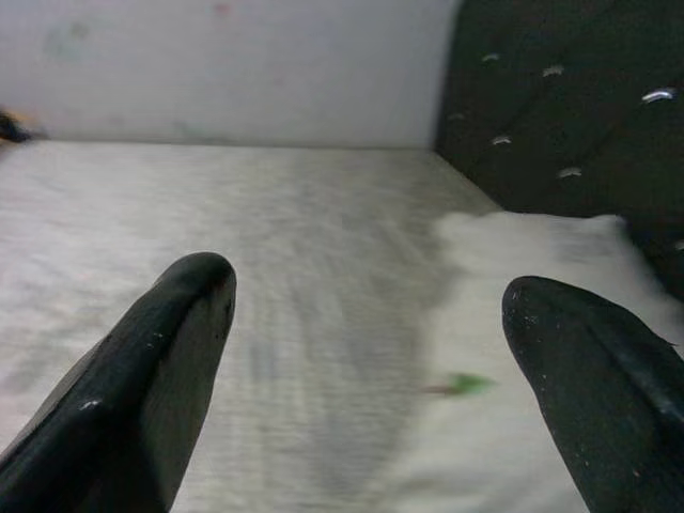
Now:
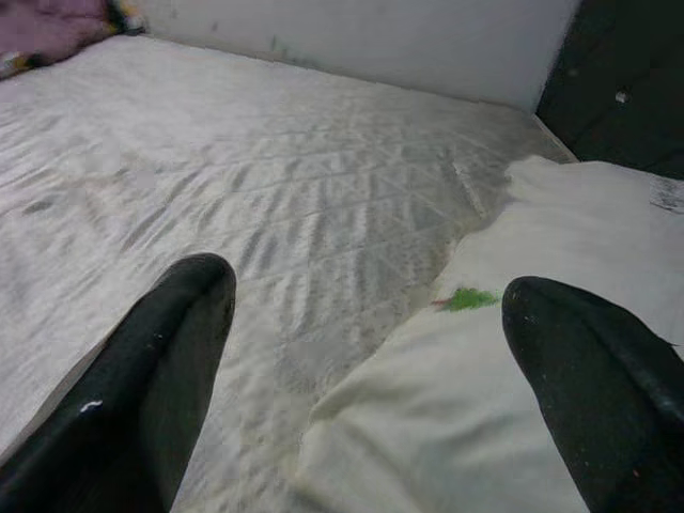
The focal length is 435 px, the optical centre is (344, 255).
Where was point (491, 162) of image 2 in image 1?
[416, 212]
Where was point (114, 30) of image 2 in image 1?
[6, 141]
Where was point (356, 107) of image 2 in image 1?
[279, 180]
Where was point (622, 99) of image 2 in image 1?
[502, 142]
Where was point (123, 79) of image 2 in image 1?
[40, 200]
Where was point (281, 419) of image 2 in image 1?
out of view
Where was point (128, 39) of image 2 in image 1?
[26, 149]
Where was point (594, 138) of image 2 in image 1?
[491, 173]
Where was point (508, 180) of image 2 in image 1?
[443, 240]
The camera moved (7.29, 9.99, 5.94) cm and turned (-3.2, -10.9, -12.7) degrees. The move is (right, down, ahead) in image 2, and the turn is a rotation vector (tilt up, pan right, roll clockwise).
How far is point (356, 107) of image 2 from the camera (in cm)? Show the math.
Same point in image 1: (279, 180)
Lens distortion: small
Corrected for the turn = (279, 180) rotated by (3.2, 10.9, 12.7) degrees = (382, 152)
Shift in y = 152 - 107 = 45 px
Pixels from centre = 152 - 255 = -103 px
Depth = (focal length × move down - pixels from centre × move ahead) / shift = (435 × 9.99 - (-103) × 5.94) / 45 = (4345.65 - (-611.82)) / 45 = 4957.47 / 45 = 110.2 cm
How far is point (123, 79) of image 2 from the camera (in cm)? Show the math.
Same point in image 1: (40, 200)
Lens distortion: small
Corrected for the turn = (40, 200) rotated by (3.2, 10.9, 12.7) degrees = (166, 131)
Shift in y = 131 - 79 = 52 px
Pixels from centre = 131 - 255 = -124 px
Depth = (focal length × move down - pixels from centre × move ahead) / shift = (435 × 9.99 - (-124) × 5.94) / 52 = (4345.65 - (-736.56)) / 52 = 5082.21 / 52 = 97.7 cm
